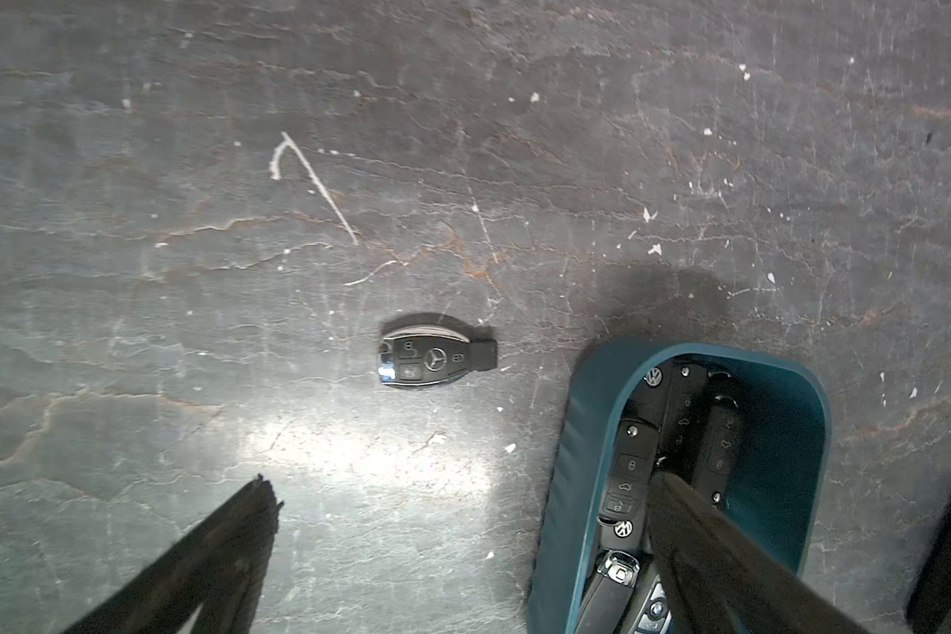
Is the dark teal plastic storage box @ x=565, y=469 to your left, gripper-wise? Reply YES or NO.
NO

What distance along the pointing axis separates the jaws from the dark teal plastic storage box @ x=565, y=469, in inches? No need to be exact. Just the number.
4

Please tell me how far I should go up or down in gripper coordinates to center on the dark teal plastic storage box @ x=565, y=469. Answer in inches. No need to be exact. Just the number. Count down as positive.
5

